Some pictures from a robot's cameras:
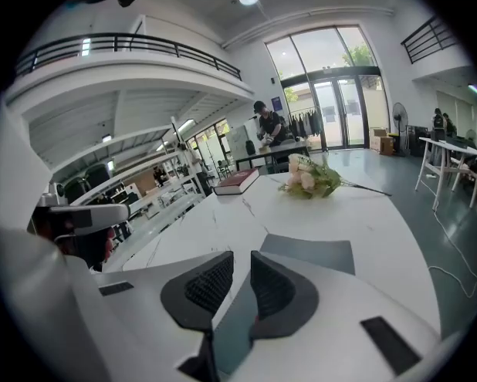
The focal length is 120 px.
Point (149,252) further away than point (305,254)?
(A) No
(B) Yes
(B)

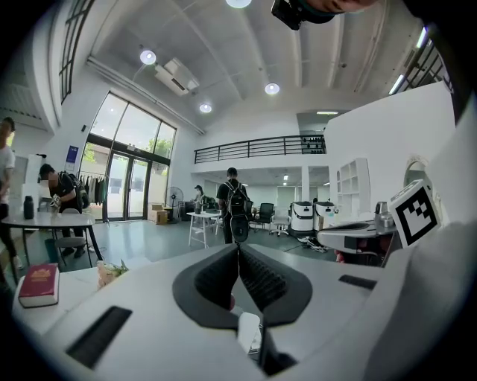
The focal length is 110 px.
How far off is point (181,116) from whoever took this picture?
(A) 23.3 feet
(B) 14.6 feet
(B)

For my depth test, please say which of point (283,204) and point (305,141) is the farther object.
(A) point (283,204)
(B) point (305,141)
(A)

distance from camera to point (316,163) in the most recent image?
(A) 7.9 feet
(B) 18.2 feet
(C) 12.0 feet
(C)

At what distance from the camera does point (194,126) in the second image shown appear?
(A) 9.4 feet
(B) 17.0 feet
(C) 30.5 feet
(B)

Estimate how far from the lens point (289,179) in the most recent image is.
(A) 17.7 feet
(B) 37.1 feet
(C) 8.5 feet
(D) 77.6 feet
(A)

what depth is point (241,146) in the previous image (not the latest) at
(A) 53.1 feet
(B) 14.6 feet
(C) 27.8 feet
(B)

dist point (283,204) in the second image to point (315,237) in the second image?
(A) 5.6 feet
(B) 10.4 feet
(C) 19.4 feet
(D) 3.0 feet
(B)

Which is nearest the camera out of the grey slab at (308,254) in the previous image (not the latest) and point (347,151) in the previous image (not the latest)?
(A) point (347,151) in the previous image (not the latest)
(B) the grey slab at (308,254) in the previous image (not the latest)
(B)

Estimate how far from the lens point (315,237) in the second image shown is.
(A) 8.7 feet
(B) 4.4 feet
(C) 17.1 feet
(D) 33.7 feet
(A)

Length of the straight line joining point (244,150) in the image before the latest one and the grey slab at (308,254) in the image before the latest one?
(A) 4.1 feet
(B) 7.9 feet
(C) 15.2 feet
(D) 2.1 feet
(C)

